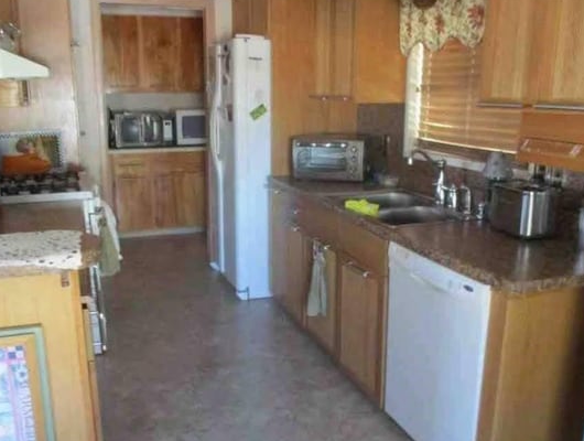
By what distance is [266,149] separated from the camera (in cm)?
389

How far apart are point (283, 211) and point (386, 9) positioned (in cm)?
136

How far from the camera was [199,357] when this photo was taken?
10.4ft

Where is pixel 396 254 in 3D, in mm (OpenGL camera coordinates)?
(428, -139, -2349)

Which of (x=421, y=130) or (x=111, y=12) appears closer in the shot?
(x=421, y=130)

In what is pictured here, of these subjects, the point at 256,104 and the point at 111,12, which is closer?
the point at 256,104

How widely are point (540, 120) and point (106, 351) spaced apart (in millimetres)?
2537

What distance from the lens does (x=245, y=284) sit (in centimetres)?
406

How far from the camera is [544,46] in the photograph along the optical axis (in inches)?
77.5

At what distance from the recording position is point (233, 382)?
2.91 meters

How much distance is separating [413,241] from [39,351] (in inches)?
54.8

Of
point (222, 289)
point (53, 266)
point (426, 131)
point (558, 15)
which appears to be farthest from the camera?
point (222, 289)

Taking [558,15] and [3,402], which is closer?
[3,402]

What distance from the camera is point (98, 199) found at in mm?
3184

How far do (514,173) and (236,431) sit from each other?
170cm

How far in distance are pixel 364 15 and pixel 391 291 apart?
69.5 inches

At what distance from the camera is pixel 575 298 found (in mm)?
1867

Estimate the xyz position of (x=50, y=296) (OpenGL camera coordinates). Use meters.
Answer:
(-0.63, -0.20, -1.44)

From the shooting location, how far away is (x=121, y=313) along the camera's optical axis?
150 inches

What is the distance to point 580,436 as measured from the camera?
6.60 ft

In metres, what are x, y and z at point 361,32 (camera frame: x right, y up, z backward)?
(0.41, 1.10, -3.37)

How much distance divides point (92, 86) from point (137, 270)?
1.60m

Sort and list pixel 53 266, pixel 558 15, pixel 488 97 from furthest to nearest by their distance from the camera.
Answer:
pixel 488 97 > pixel 558 15 > pixel 53 266
